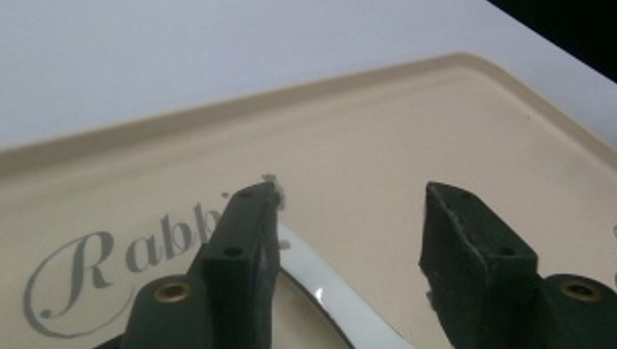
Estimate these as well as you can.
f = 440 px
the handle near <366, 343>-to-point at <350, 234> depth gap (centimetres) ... 4.4
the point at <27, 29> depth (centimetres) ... 21.0
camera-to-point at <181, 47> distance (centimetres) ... 24.3
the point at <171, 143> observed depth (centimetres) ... 18.4
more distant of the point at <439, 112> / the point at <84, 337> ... point at <439, 112>
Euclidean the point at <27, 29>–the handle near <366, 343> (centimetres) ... 20.8
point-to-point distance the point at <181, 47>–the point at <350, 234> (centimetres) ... 14.1
